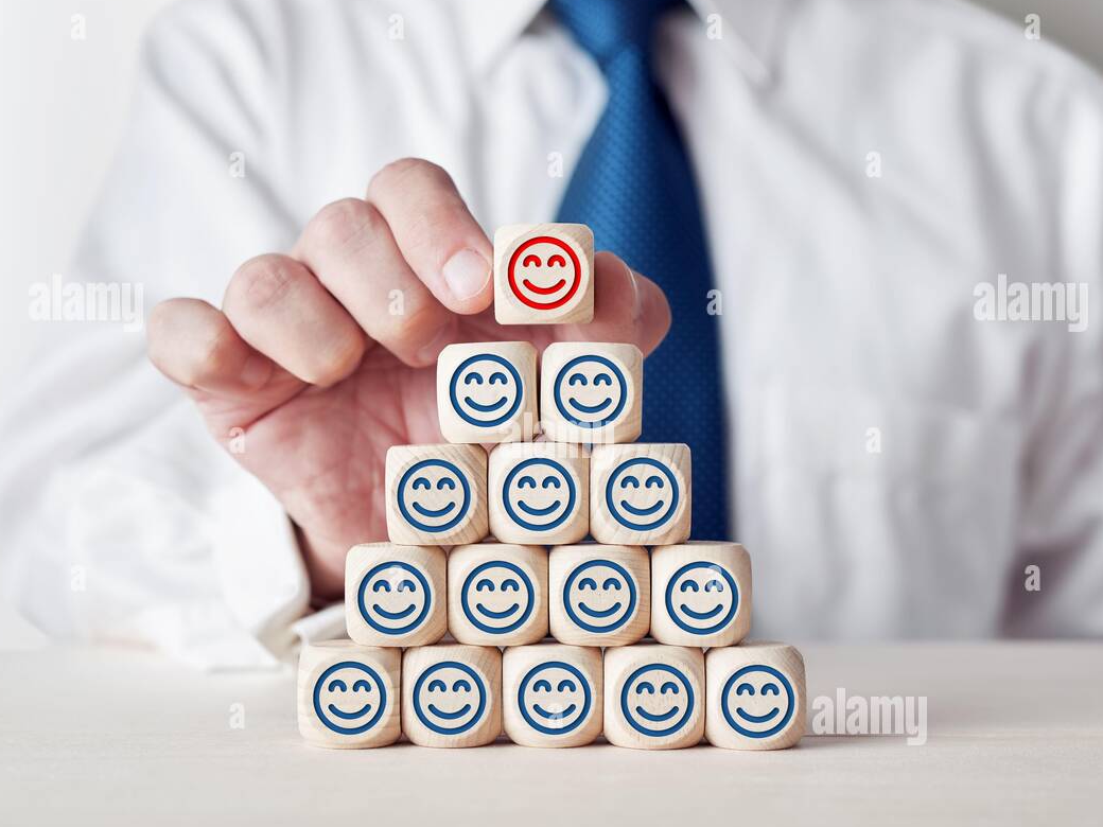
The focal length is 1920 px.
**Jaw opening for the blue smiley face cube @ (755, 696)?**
22 millimetres

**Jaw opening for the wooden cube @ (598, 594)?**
22 millimetres

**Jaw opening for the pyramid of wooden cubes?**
113 millimetres

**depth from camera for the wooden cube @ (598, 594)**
415 millimetres

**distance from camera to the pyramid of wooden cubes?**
419 millimetres

